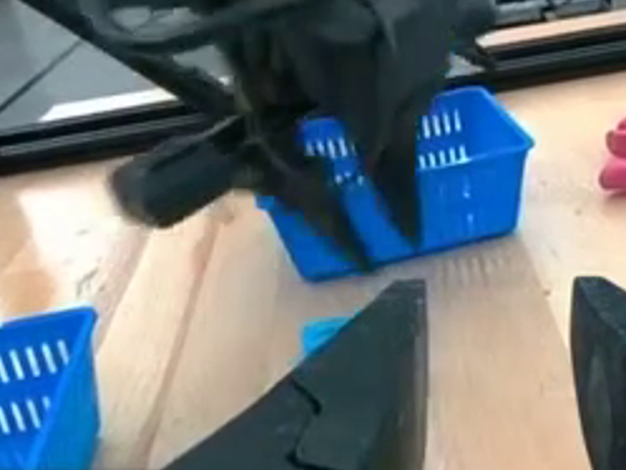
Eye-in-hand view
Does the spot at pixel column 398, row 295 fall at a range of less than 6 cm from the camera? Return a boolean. false
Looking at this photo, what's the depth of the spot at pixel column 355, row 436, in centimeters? 6.6 cm
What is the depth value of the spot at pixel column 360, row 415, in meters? 0.069 m
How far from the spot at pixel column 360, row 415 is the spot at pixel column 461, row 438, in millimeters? 276 mm
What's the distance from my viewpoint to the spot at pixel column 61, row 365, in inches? 14.7 in
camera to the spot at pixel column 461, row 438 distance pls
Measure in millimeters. 331 mm
